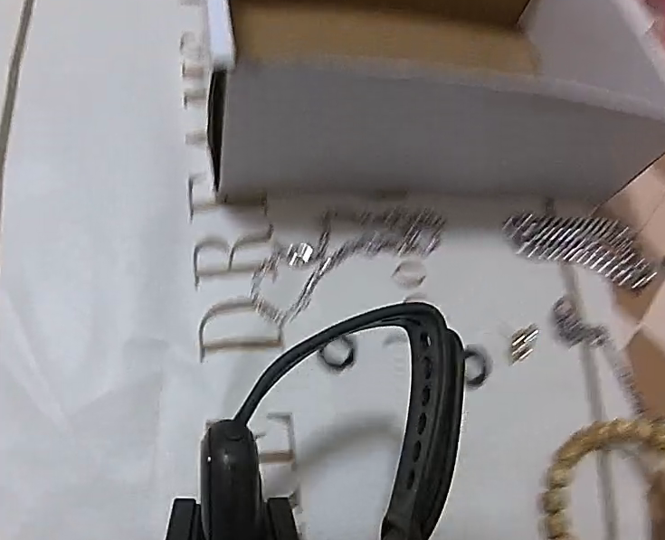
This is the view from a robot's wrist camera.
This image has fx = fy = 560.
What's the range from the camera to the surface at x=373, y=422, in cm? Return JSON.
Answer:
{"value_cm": 17.9}
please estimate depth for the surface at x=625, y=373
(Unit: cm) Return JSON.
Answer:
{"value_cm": 21.2}
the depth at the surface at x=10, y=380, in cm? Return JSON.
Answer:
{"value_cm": 15.6}
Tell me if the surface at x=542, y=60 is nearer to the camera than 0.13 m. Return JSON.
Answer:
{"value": false}
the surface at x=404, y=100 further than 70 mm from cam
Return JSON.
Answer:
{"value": true}
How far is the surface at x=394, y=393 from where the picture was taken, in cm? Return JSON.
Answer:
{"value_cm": 18.5}
